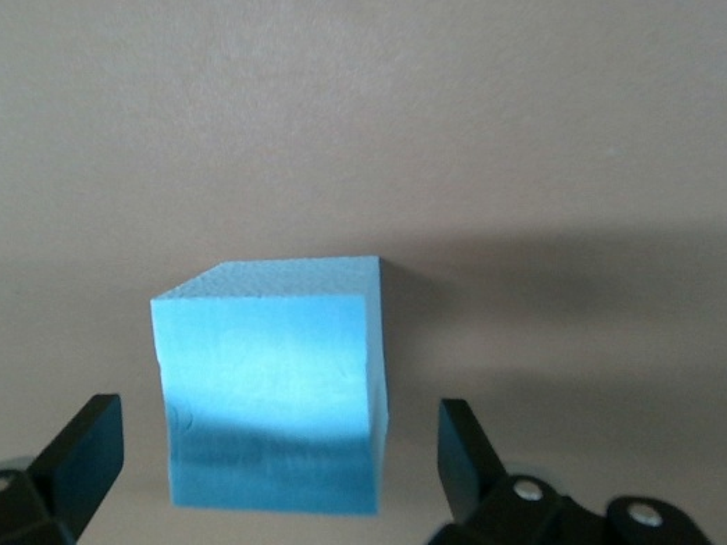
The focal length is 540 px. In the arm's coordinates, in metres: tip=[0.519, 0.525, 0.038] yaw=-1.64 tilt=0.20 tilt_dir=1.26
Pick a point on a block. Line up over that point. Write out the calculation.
Block: pixel (268, 378)
Spot straight below the gripper: (285, 409)
Gap right in the picture ≈ 0.004 m
Gap up in the picture ≈ 0.021 m
Picture right, in the arm's axes = (cos(yaw), sin(yaw)) = (cos(-1.64), sin(-1.64)) = (-0.069, -0.998)
Picture up, in the arm's axes = (-sin(yaw), cos(yaw)) = (0.998, -0.069)
Move = gap right · picture right + gap up · picture up = 0.004 · (-0.069, -0.998) + 0.021 · (0.998, -0.069) = (0.021, -0.005) m
Goal = tip + move = (0.519, 0.525) + (0.021, -0.005) = (0.540, 0.520) m
Distance to move = √(0.021² + (-0.005)²) = 0.022 m
Lined up before the move (within 0.02 m)? 0.022 ≥ 0.02, so no
